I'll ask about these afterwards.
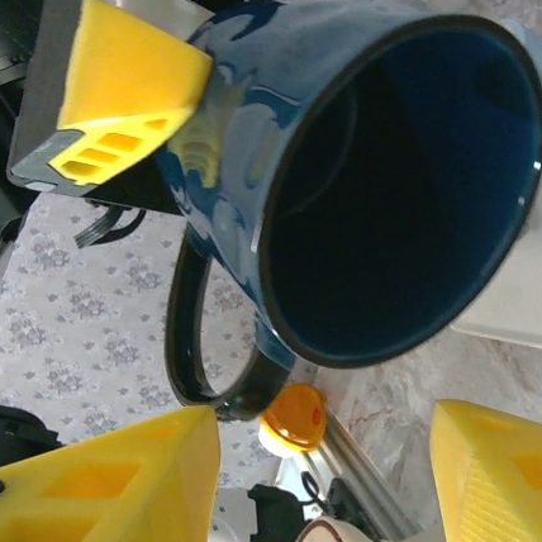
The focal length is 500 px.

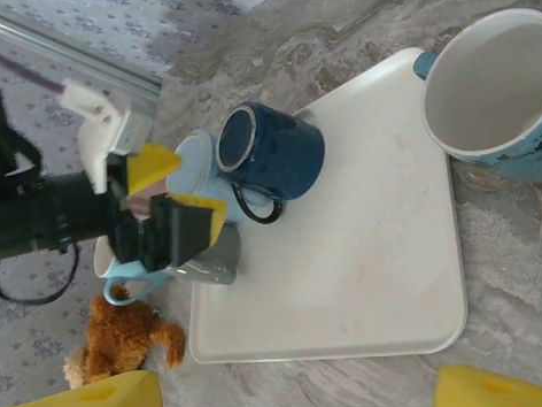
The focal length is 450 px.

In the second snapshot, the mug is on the right.
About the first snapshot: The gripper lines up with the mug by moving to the right.
